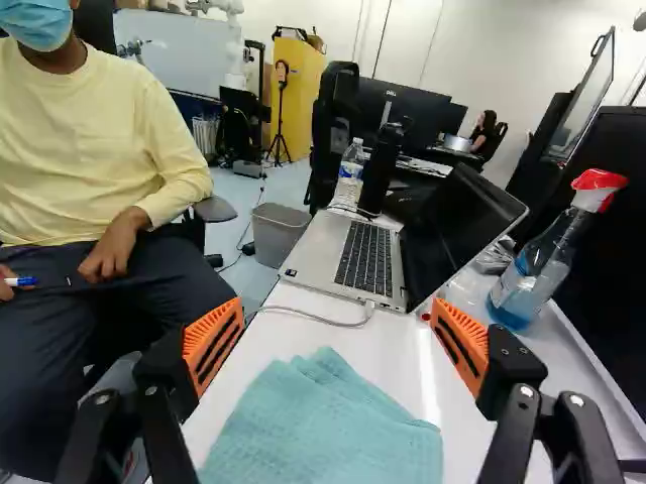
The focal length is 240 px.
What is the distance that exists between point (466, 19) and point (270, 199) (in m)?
3.920

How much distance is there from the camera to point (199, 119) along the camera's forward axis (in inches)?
119.09

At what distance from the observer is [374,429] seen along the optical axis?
0.751ft

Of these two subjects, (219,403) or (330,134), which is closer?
(219,403)

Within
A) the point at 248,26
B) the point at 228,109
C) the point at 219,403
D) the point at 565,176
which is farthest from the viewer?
the point at 248,26

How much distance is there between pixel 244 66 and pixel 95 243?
118.87 inches

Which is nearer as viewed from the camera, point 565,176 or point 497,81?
point 565,176

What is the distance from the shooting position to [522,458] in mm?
77

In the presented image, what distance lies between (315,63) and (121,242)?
431.4cm

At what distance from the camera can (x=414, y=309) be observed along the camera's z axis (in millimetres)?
388

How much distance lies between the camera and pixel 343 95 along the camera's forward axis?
1.128 meters

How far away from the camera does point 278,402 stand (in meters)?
0.232

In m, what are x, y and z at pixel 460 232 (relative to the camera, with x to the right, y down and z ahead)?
(0.205, -0.030, 0.386)

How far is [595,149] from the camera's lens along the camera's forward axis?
1.418 ft

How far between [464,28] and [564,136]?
251.3 centimetres

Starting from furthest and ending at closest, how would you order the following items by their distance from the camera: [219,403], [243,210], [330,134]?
[243,210], [330,134], [219,403]

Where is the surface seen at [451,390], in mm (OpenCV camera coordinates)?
(147, 173, 298)

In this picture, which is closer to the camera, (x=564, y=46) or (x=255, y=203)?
(x=255, y=203)

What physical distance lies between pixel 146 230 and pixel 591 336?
93.4 centimetres

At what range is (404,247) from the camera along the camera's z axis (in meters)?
0.565

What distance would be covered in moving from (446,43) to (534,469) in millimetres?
5012

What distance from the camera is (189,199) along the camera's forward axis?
2.237 ft

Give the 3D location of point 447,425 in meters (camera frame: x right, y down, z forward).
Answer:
(0.125, 0.190, 0.261)
